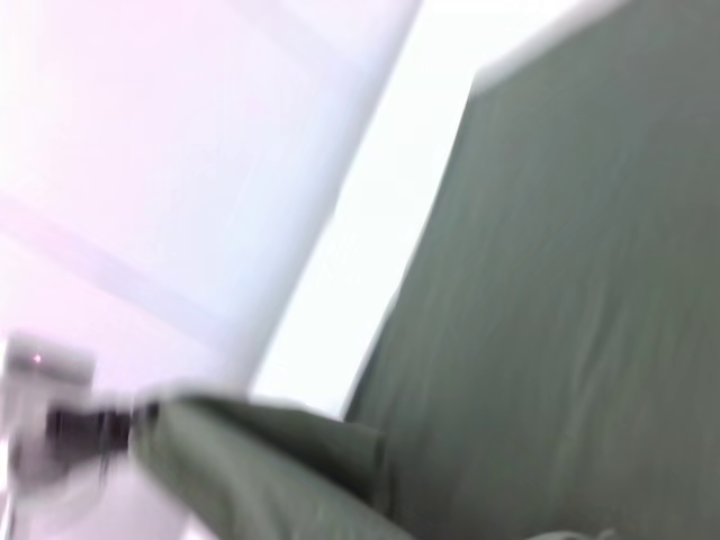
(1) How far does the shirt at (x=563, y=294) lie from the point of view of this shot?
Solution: 45.6 cm
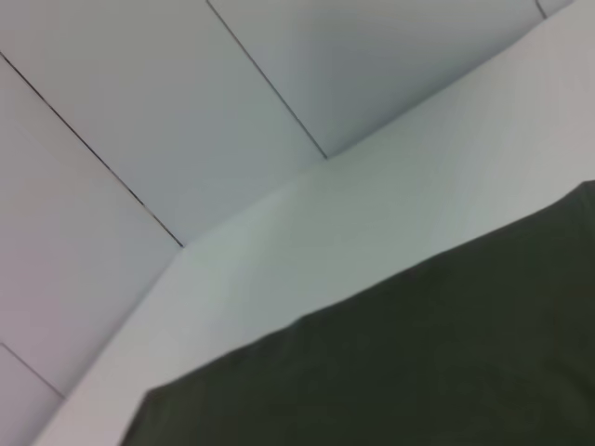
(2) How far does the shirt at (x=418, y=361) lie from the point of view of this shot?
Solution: 39.3 cm
